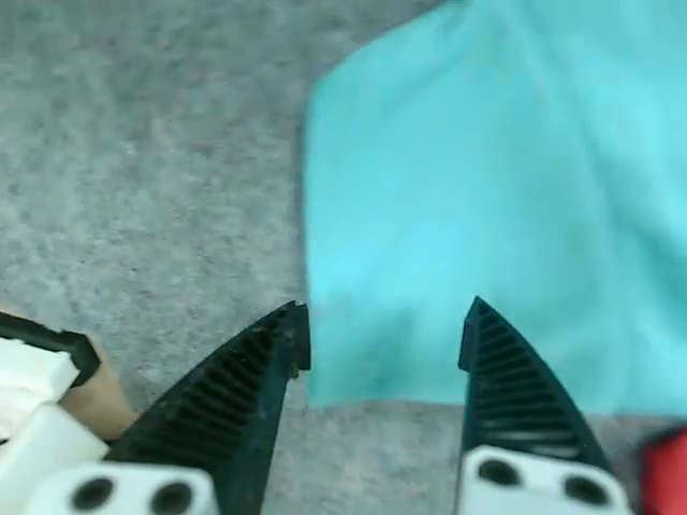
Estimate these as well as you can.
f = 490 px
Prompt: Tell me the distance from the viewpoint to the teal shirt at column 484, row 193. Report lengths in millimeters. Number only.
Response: 143

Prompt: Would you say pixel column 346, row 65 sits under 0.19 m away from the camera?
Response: Yes.

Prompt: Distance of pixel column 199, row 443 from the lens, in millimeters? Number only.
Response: 85

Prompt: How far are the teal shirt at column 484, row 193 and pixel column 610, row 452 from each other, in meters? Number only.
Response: 0.122

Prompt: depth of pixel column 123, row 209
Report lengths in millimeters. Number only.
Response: 146

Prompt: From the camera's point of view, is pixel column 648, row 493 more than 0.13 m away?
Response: Yes.

